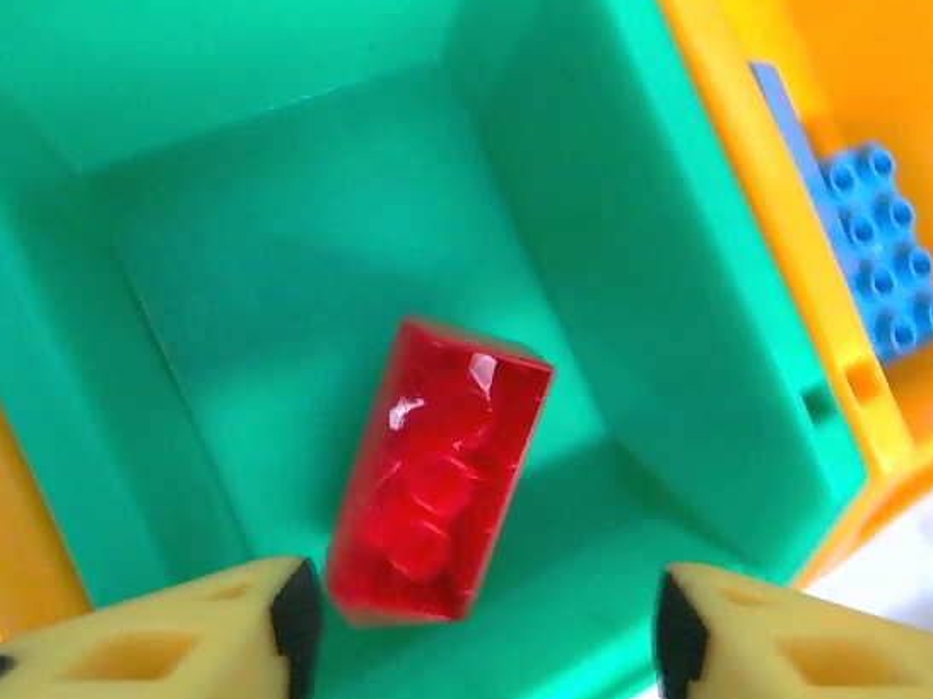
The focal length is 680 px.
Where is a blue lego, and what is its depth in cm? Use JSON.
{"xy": [886, 248], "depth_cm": 19.8}
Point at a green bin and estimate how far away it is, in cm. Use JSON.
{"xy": [665, 274], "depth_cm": 13.4}
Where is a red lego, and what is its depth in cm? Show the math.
Location: (438, 474)
Opposite edges: (386, 623), (480, 339)
Apparent size = √((480 − 386)² + (623 − 339)²) = 299 px
True size ≈ 6.1 cm
Distance = focal length × true size ÷ apparent size = 680 × 6.1 ÷ 299 = 13.9 cm
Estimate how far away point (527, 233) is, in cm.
18.4
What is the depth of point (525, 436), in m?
0.143
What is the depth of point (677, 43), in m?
0.120
